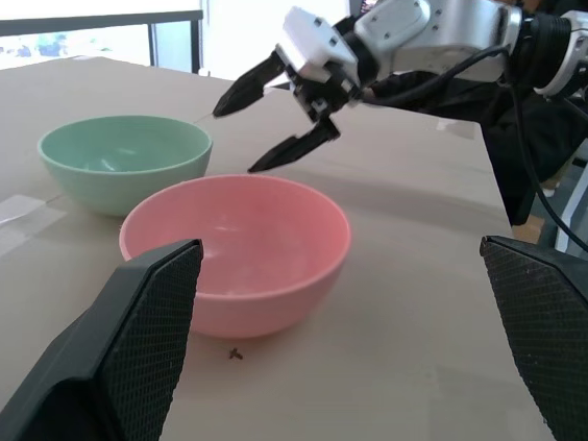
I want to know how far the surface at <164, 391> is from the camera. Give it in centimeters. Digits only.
7.8
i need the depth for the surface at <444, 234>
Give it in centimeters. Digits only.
37.3
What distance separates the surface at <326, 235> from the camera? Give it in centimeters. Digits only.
28.1
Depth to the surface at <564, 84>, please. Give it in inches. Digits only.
13.0
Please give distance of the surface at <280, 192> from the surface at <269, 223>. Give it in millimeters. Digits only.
26
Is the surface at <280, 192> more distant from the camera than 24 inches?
No
